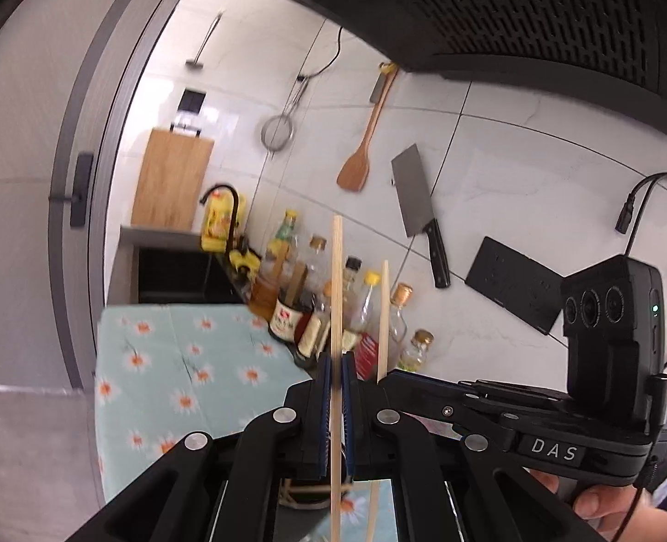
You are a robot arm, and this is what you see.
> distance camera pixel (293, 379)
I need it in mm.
545 millimeters
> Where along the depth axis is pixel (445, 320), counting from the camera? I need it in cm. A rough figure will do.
47 centimeters
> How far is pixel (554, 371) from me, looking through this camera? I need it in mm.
313 millimeters
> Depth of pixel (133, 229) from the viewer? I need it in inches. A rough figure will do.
34 inches
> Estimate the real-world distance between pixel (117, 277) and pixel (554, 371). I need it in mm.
1003 millimeters
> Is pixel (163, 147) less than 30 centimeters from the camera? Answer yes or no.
no
